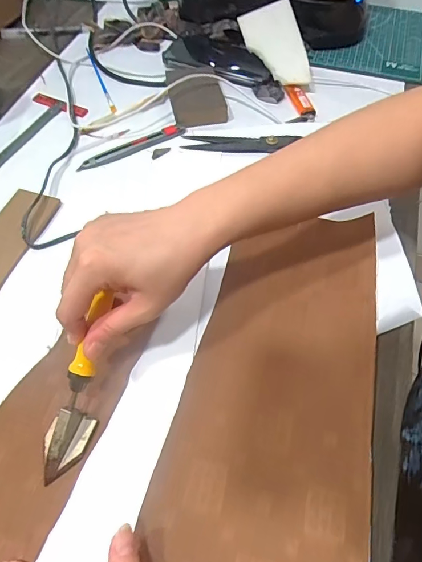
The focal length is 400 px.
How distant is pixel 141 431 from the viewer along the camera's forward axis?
339mm

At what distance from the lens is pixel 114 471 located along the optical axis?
12.69 inches

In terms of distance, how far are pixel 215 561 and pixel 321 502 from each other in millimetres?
89

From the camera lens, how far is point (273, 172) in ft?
0.984

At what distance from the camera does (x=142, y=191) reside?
542 mm

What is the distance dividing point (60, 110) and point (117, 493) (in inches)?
20.27

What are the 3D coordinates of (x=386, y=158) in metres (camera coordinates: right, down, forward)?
(0.134, -0.093, 0.308)

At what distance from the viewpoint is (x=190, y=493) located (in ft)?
1.022

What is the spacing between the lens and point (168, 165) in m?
0.537

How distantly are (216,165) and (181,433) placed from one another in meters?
0.352

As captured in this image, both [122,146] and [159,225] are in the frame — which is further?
[122,146]

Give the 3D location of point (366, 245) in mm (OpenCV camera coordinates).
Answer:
(164, -37, 423)

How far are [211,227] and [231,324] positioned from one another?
0.133 metres

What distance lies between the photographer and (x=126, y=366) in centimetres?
37.0

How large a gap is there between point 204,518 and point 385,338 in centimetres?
22.5

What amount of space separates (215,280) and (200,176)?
0.641ft

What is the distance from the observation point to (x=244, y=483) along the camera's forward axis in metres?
0.317

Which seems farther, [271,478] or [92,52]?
[92,52]

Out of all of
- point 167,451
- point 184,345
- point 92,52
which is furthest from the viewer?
point 92,52

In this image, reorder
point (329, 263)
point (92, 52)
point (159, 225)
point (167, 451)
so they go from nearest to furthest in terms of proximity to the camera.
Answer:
point (159, 225), point (167, 451), point (329, 263), point (92, 52)

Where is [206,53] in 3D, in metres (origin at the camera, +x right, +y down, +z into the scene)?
(-0.008, -0.403, 0.714)

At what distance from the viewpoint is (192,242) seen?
11.24 inches

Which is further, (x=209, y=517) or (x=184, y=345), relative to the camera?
(x=184, y=345)
